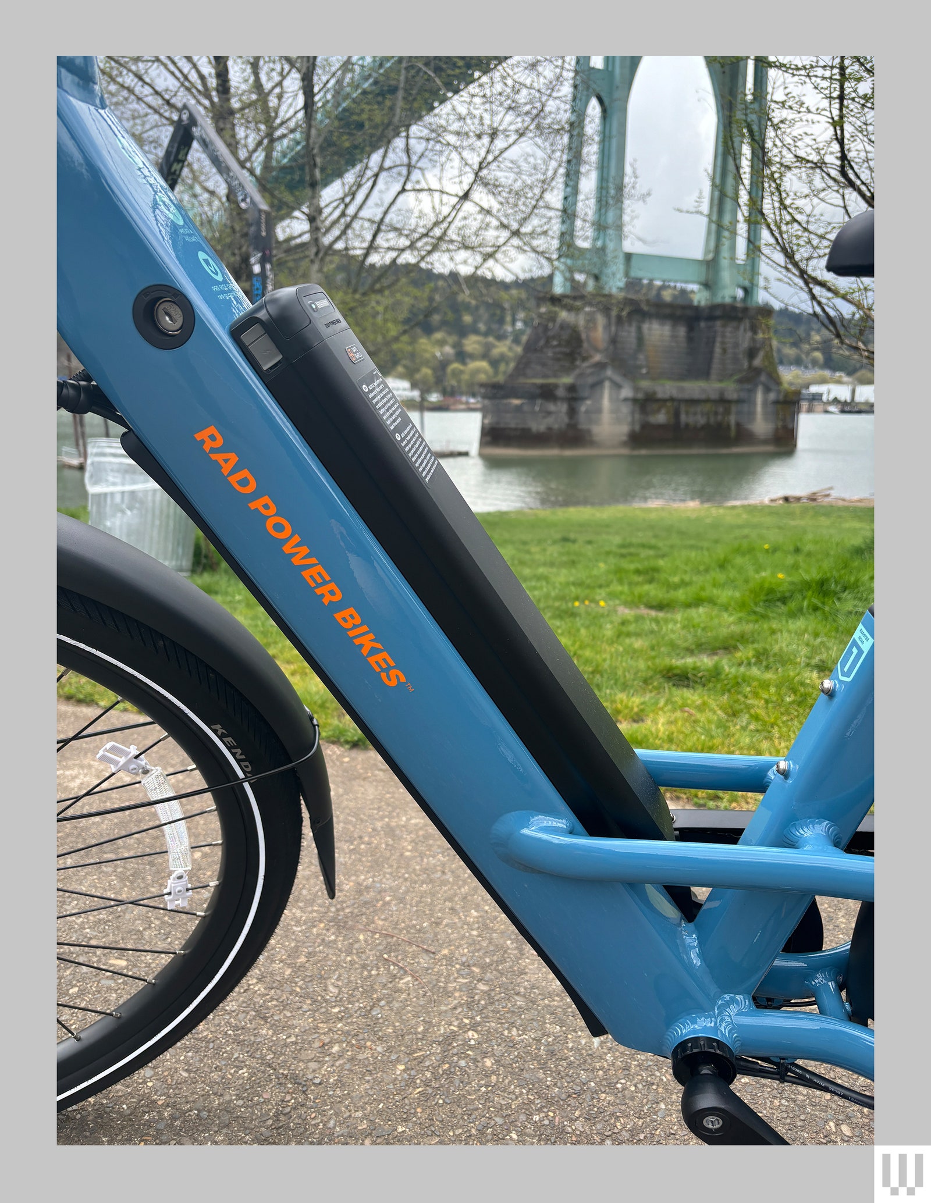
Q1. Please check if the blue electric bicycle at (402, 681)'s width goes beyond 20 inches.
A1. yes

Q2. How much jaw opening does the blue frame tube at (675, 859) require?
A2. 1.0 inches

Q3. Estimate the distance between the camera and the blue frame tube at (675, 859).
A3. 29.2 inches

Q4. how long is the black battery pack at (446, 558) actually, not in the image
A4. 16.5 inches

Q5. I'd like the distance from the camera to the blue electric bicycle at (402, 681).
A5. 29.4 inches

